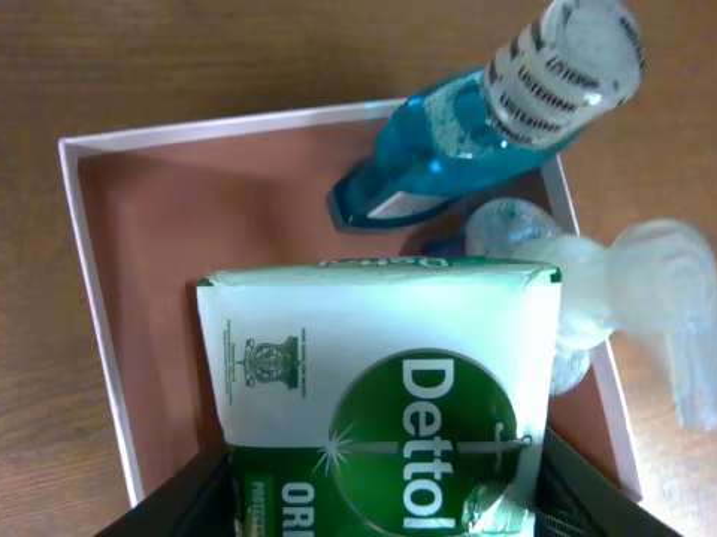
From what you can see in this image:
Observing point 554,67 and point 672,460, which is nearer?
point 554,67

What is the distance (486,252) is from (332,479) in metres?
0.132

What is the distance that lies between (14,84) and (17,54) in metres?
0.016

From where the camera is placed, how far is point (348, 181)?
0.249m

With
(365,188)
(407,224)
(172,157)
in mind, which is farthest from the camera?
(407,224)

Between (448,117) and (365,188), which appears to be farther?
(365,188)

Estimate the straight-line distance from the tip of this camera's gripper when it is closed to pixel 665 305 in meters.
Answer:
0.085

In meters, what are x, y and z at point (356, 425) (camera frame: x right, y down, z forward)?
(0.000, 0.023, 0.069)

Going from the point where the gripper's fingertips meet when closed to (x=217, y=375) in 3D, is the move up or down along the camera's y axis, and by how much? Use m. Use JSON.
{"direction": "up", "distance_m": 0.018}

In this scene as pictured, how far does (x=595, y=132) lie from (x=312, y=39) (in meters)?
0.202

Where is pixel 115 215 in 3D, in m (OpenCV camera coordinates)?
(-0.119, -0.026, 0.247)

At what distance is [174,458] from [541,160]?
0.217 metres

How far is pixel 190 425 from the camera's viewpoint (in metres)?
0.247

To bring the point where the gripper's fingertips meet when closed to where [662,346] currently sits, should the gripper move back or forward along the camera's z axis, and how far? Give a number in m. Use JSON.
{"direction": "forward", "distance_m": 0.029}

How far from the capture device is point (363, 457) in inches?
2.73

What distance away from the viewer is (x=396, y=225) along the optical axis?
0.866 feet

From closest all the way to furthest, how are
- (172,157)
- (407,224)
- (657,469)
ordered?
(172,157) < (407,224) < (657,469)

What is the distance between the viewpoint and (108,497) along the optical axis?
237 millimetres

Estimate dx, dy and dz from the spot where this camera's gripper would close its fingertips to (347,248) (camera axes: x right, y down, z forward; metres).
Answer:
(-0.011, -0.045, 0.182)

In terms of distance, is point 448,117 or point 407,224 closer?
point 448,117

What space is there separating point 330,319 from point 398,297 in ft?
0.033

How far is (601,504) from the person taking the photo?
58mm

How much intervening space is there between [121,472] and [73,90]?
0.193 metres

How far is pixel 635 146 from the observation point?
338 millimetres

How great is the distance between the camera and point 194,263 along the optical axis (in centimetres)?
25.7

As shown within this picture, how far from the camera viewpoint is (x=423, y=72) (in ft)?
0.998

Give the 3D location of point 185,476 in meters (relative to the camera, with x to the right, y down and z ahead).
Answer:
(-0.025, 0.030, 0.071)
